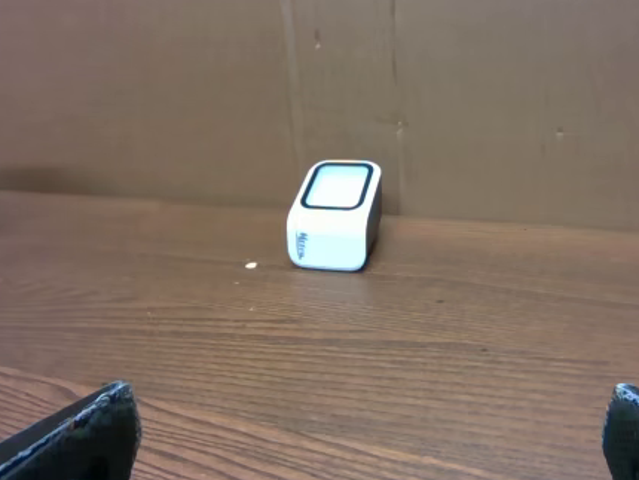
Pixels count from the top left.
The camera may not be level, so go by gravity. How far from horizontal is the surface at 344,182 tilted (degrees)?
approximately 20 degrees
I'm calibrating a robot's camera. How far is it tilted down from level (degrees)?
approximately 25 degrees
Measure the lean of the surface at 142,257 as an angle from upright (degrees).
approximately 90 degrees
